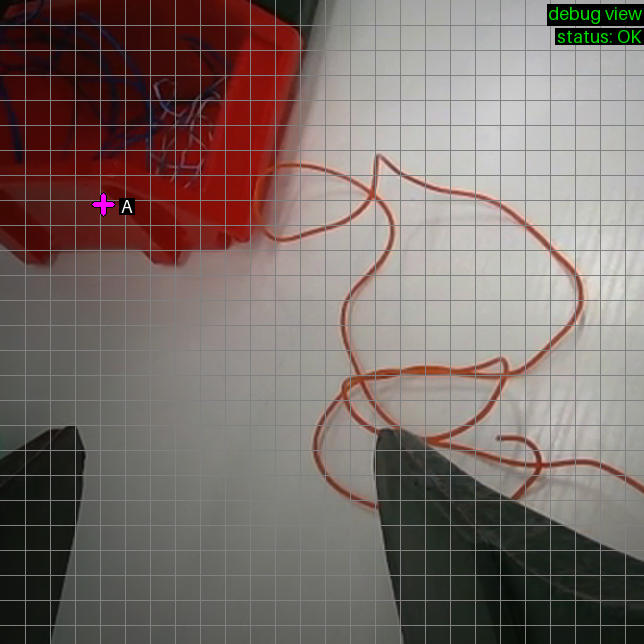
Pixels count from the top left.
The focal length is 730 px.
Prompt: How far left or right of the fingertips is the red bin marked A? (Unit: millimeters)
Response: left: 63

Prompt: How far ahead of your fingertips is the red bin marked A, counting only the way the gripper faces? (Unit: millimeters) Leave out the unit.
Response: 185

